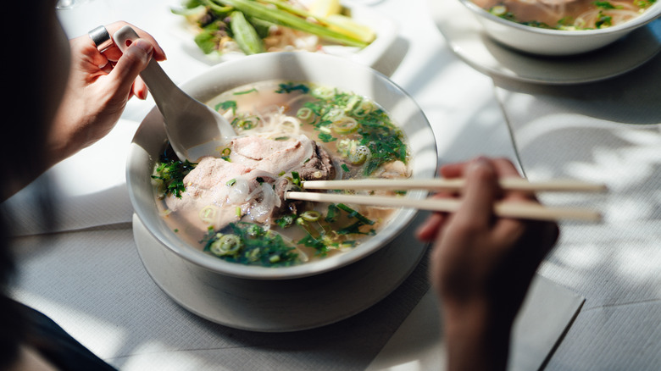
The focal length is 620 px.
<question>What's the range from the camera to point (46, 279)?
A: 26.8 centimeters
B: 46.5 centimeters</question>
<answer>B</answer>
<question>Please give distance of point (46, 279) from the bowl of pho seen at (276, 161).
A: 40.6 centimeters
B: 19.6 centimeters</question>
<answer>B</answer>
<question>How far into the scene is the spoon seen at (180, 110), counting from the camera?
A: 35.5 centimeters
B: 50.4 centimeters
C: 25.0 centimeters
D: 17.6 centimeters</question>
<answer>B</answer>
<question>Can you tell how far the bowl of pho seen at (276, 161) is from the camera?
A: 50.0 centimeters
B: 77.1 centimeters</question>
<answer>A</answer>
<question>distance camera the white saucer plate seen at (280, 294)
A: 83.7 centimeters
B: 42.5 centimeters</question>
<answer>B</answer>
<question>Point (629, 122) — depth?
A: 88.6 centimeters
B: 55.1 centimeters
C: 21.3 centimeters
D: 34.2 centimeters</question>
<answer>B</answer>
